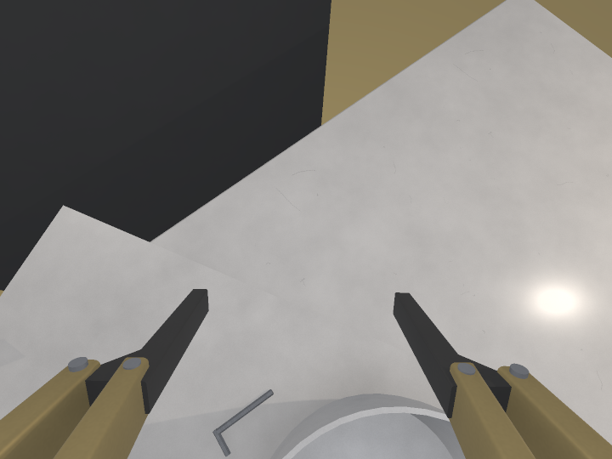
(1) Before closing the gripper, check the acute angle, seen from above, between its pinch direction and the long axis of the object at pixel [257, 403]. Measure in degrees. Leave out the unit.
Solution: 35
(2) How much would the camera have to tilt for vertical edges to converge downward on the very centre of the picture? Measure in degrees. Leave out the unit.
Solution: 17
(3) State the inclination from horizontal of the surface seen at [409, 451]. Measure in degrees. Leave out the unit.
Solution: 0
